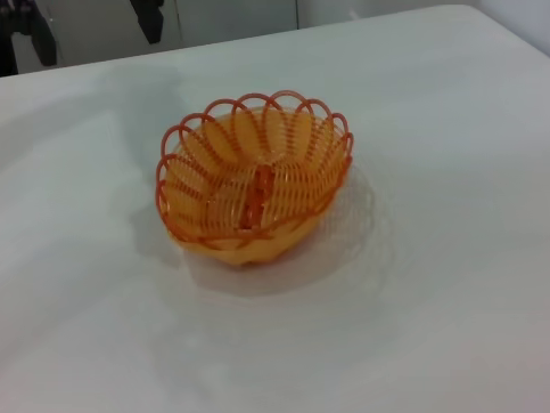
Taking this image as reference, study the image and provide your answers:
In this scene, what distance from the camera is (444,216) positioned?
0.508 meters

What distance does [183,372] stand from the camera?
397 millimetres

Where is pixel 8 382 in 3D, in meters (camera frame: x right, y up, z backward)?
(-0.152, -0.101, -0.394)

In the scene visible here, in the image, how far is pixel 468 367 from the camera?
393 mm

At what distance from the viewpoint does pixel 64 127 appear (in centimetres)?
63.9

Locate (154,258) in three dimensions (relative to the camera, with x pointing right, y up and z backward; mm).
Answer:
(-84, -36, -480)

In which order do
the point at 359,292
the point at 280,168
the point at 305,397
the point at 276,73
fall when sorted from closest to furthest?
the point at 305,397
the point at 359,292
the point at 280,168
the point at 276,73

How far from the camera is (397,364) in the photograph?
0.396 meters

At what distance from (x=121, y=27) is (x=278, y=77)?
0.995 meters

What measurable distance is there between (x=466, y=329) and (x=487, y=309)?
0.023 meters

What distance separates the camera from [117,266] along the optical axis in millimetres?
475

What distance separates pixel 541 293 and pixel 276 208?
0.615ft

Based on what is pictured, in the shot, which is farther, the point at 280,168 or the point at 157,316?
the point at 280,168

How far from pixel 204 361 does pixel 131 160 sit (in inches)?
9.39

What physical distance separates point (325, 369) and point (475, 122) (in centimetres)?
31.4

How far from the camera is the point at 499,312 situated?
1.403ft

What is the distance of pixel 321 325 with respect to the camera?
423 mm

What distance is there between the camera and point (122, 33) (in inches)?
63.05

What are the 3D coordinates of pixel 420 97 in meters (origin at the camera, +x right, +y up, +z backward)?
(0.138, 0.103, -0.659)

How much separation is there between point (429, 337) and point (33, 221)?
0.990 feet

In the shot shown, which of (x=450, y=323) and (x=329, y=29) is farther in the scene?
(x=329, y=29)

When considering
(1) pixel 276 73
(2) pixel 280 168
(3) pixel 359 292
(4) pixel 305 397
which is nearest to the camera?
(4) pixel 305 397

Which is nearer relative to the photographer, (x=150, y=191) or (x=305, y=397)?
(x=305, y=397)
